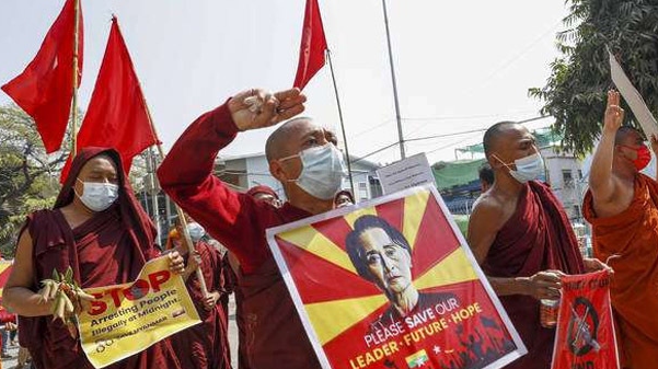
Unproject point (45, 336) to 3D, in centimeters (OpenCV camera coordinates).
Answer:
(-148, 79, 304)

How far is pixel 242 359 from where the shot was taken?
4445 mm

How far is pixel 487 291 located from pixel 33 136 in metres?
30.7

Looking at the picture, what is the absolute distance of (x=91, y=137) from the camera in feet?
15.7

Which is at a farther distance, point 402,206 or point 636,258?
point 636,258

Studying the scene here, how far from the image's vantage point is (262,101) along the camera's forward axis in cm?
178

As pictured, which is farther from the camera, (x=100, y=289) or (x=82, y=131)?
(x=82, y=131)

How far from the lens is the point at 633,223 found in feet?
11.8

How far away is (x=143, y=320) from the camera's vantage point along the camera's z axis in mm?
3055

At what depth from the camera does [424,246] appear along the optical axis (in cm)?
190

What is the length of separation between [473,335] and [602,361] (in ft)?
4.30

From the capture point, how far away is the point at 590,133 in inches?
310

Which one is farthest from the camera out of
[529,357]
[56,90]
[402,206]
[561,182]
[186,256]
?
[561,182]

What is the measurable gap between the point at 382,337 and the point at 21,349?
4107mm

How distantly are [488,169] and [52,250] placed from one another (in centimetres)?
469

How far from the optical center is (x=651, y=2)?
705 centimetres

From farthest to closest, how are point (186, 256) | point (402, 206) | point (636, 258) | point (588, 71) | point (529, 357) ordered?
point (588, 71) → point (186, 256) → point (636, 258) → point (529, 357) → point (402, 206)

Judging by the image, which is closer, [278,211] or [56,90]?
[278,211]

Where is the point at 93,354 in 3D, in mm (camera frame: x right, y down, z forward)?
(-1141, 823, 2826)

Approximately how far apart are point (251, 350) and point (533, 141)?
194 centimetres

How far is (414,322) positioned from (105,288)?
5.89 feet

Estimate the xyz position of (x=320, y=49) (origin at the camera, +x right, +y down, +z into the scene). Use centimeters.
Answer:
(-10, -158, 684)

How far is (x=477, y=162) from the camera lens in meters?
23.9
